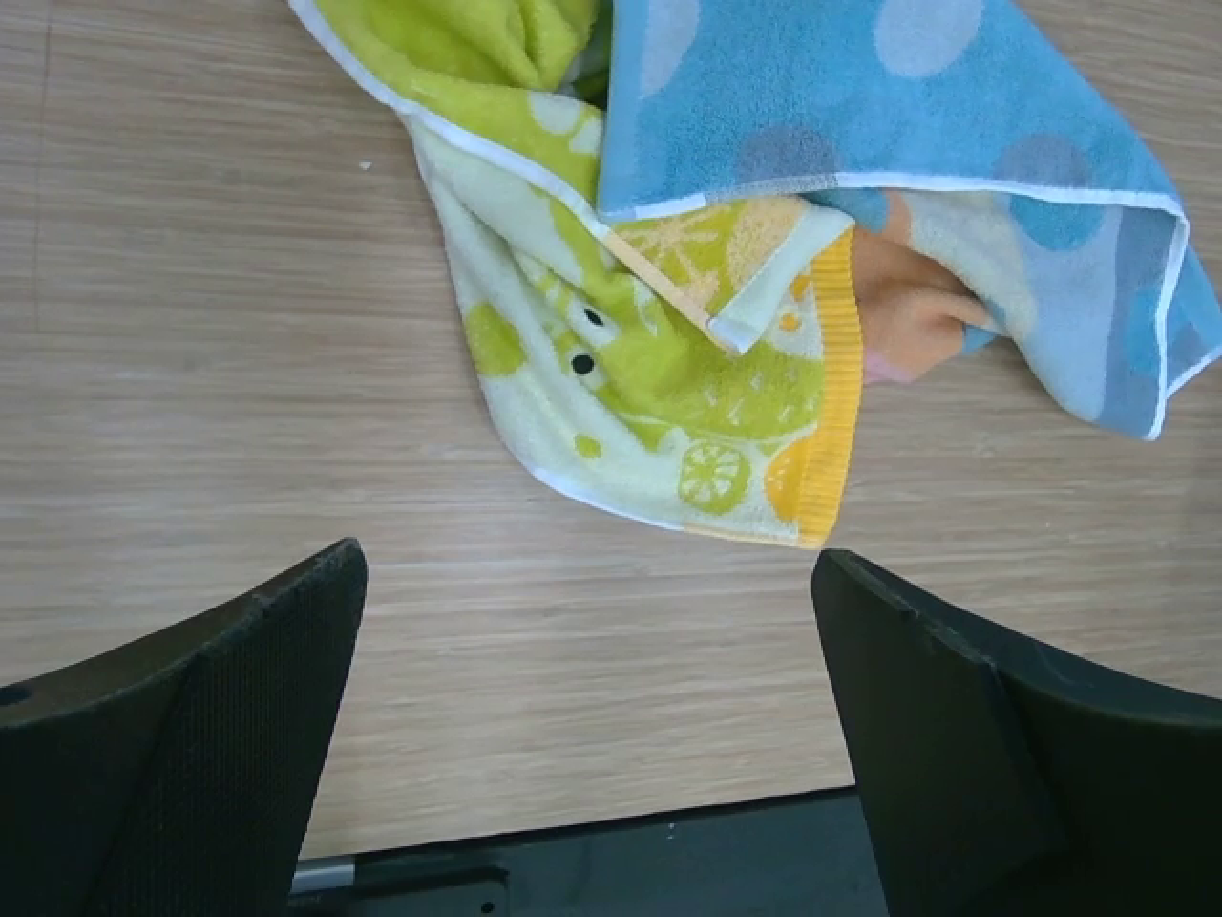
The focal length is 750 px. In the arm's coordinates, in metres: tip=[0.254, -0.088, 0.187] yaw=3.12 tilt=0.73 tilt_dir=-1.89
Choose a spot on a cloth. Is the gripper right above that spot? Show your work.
Cloth: pixel (669, 363)
Spot straight below the gripper: (490, 432)
Gap right in the image ~ 0.071 m
Gap up in the image ~ 0.029 m
Image right, in the arm's axes = (cos(yaw), sin(yaw)) = (cos(3.12), sin(3.12)) = (-1.000, 0.022)
Image up, in the arm's axes = (-sin(yaw), cos(yaw)) = (-0.022, -1.000)
Move = gap right * image right + gap up * image up = 0.071 * (-1.000, 0.022) + 0.029 * (-0.022, -1.000) = (-0.072, -0.027) m
Target = tip + move = (0.254, -0.088) + (-0.072, -0.027) = (0.182, -0.115) m
Distance to move = sqrt((-0.072)**2 + (-0.027)**2) = 0.077 m
Lined up (within 0.02 m)? 0.077 >= 0.02, so no
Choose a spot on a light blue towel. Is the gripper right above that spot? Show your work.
Light blue towel: pixel (944, 104)
Spot straight below the gripper: (490, 432)
Gap right in the image ~ 0.195 m
Gap up in the image ~ 0.139 m
Image right, in the arm's axes = (cos(yaw), sin(yaw)) = (cos(3.12), sin(3.12)) = (-1.000, 0.022)
Image up, in the arm's axes = (-sin(yaw), cos(yaw)) = (-0.022, -1.000)
Move = gap right * image right + gap up * image up = 0.195 * (-1.000, 0.022) + 0.139 * (-0.022, -1.000) = (-0.198, -0.135) m
Target = tip + move = (0.254, -0.088) + (-0.198, -0.135) = (0.056, -0.223) m
Distance to move = sqrt((-0.198)**2 + (-0.135)**2) = 0.240 m
Lined up (within 0.02 m)? 0.240 >= 0.02, so no
